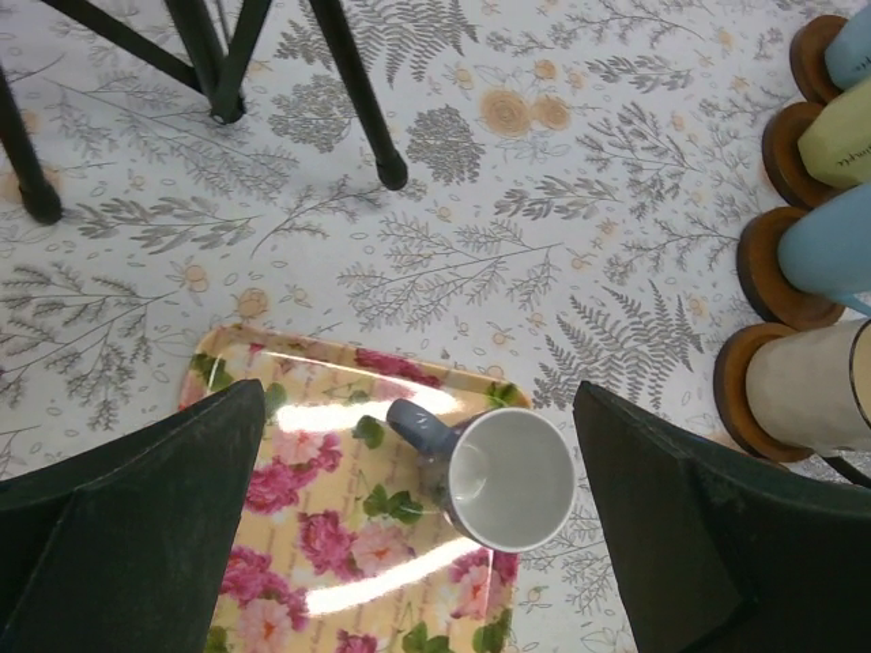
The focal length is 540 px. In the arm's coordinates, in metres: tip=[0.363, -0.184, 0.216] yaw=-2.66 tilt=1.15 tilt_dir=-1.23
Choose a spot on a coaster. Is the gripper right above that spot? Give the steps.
Coaster: pixel (779, 302)
Going straight down, the gripper lands at: (331, 434)
Error right in the picture ≈ 0.352 m
Error up in the picture ≈ 0.112 m
Picture right, in the arm's axes = (cos(yaw), sin(yaw)) = (cos(-2.66), sin(-2.66)) = (-0.886, -0.463)
Picture up, in the arm's axes = (-sin(yaw), cos(yaw)) = (0.463, -0.886)
Move = error right × picture right + error up × picture up = 0.352 × (-0.886, -0.463) + 0.112 × (0.463, -0.886) = (-0.260, -0.262) m
New position = tip + move = (0.363, -0.184) + (-0.260, -0.262) = (0.103, -0.446) m
Length of the move = √((-0.260)² + (-0.262)²) = 0.369 m
Lined up (within 0.02 m)? 0.369 ≥ 0.02, so no
